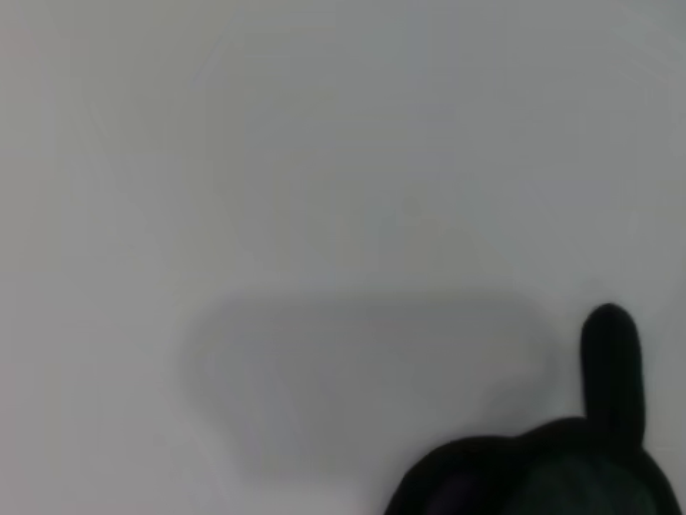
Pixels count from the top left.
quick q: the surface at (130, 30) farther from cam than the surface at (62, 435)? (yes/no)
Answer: Yes.
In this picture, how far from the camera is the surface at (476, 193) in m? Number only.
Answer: 0.26
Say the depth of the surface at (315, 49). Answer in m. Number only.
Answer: 0.28
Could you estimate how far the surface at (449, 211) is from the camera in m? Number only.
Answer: 0.26
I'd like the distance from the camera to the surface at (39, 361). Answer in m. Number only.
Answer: 0.26
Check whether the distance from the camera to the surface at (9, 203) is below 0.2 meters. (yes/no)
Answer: No.
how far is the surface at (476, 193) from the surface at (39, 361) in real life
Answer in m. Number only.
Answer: 0.14
